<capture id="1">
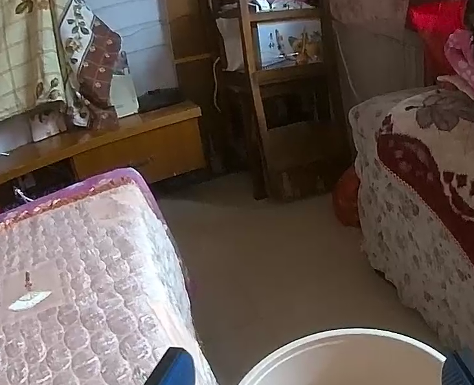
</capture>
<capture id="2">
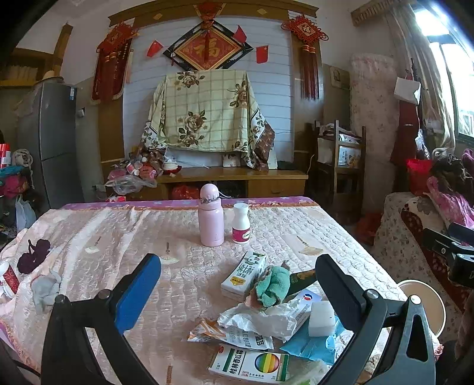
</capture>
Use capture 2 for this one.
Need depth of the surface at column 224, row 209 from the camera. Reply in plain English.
Roughly 0.72 m.
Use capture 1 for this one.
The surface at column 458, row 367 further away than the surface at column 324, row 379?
nope
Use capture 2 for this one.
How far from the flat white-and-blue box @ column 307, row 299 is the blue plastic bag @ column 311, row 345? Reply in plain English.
0.10 m
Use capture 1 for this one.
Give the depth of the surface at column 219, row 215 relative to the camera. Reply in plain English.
Around 1.59 m.
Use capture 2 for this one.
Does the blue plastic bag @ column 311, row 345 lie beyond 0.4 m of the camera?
nope
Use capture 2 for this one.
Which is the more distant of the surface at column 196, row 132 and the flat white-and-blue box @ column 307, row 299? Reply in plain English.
It's the surface at column 196, row 132.
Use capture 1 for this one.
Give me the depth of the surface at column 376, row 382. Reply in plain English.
Its depth is about 0.44 m.
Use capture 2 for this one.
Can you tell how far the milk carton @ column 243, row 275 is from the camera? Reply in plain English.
0.33 m or so.
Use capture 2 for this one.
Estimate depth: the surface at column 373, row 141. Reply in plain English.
The camera is 1.30 m from the surface at column 373, row 141.
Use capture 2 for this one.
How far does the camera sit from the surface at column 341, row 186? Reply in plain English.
1.44 m, roughly.
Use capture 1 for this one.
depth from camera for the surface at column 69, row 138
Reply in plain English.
Its depth is about 1.57 m.
